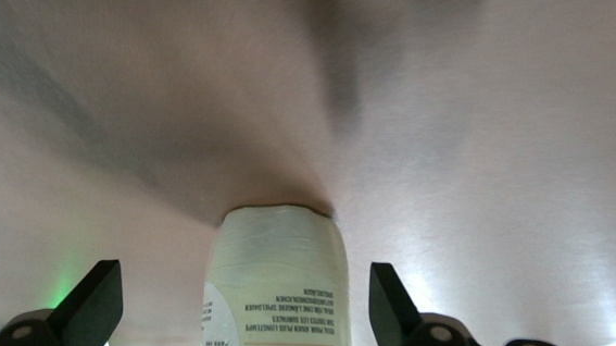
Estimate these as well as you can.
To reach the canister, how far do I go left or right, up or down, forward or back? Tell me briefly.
Shift 1.2 cm to the right, 1.7 cm down and 2.4 cm forward.
